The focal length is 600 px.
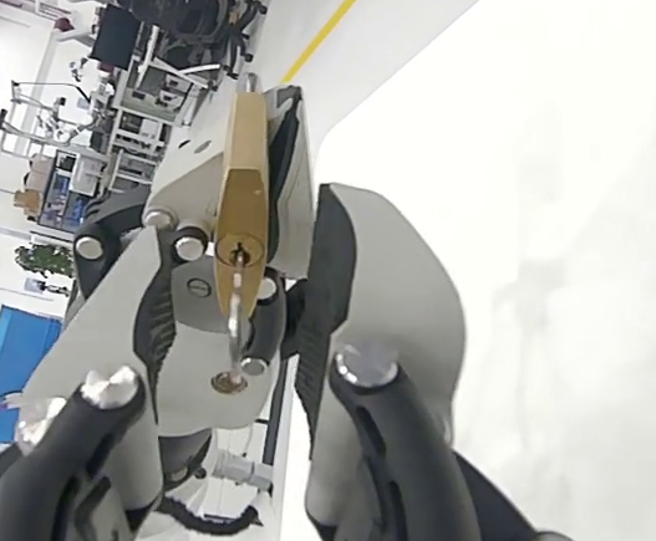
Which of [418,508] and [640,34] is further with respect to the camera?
[640,34]

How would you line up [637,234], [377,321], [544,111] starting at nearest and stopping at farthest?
[377,321] → [637,234] → [544,111]

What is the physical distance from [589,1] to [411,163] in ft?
0.559

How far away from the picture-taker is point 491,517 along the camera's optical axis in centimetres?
8.5

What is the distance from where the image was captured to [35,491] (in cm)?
7.1

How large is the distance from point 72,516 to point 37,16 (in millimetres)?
7042

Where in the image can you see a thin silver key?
(234,331)

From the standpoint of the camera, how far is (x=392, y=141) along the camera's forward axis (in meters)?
0.523

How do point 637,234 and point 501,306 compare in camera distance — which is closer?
point 637,234

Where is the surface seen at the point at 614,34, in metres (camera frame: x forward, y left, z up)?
(0.340, -0.151, 0.126)

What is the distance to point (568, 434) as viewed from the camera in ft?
1.059

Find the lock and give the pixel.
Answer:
(243, 182)

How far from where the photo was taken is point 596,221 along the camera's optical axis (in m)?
0.331

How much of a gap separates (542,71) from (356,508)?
13.89 inches

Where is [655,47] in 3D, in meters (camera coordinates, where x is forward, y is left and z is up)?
(0.316, -0.158, 0.109)

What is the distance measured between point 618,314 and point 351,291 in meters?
0.246

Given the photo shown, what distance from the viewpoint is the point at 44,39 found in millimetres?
5792

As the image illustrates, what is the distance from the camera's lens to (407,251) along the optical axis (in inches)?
4.30

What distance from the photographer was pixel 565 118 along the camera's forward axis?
36.1 cm
